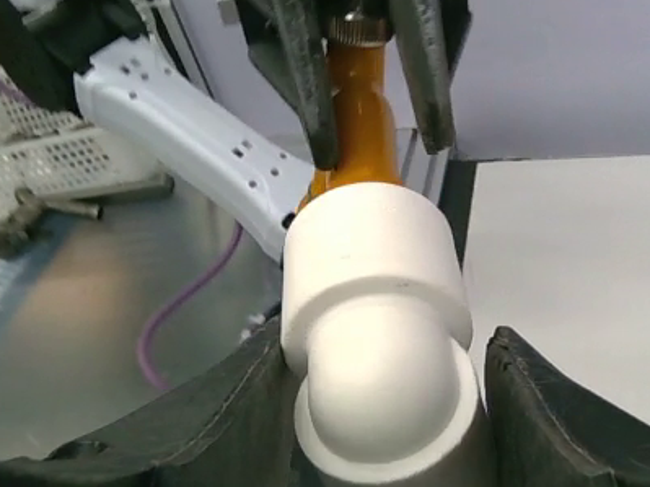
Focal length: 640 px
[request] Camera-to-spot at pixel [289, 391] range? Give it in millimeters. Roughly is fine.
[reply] about 127 millimeters
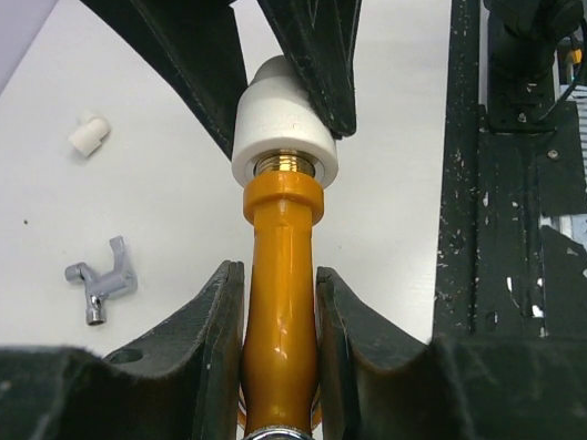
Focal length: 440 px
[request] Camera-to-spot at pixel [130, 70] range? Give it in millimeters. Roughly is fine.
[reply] about 667 millimeters
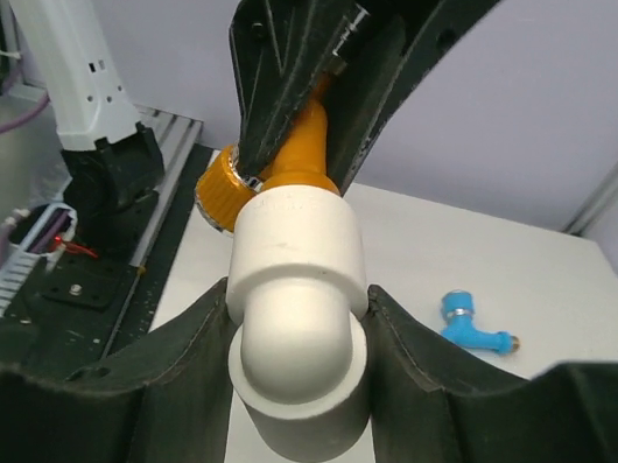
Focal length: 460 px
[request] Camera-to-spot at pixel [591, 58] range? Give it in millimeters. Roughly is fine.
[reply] about 666 millimeters
